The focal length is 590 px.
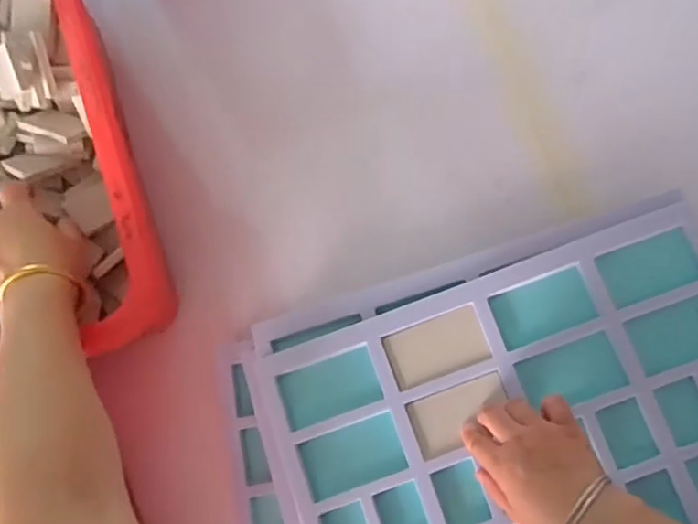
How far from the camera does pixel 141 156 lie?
2.380ft

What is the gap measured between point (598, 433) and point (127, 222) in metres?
0.435

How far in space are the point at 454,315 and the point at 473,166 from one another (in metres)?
0.193

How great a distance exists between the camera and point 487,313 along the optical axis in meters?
0.525

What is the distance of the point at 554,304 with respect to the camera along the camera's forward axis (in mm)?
525

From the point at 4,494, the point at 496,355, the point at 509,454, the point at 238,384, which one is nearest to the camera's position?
the point at 4,494

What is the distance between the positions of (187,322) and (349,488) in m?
0.247

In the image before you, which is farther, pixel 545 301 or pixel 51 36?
pixel 51 36

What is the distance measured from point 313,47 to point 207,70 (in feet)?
0.394

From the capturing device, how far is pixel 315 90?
0.724 meters

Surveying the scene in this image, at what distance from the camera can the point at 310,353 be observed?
55.8 cm

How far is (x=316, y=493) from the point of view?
518 mm

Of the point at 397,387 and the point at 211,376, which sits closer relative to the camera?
the point at 397,387

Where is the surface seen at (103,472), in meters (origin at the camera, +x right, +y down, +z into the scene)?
(-0.149, 0.133, 0.391)

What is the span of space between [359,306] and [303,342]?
0.207 feet

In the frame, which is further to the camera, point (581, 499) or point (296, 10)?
point (296, 10)

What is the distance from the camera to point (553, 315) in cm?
52.4

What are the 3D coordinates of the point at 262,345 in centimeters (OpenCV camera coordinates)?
(-7.8, 8.1, 57.8)

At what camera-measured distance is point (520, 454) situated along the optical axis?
16.22 inches

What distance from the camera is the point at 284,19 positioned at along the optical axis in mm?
723

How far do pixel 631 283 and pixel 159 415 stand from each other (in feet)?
1.555

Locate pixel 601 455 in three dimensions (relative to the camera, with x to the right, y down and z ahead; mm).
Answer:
(214, 164, 458)

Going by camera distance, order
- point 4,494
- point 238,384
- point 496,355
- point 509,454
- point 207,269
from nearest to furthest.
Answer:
point 4,494 → point 509,454 → point 496,355 → point 238,384 → point 207,269
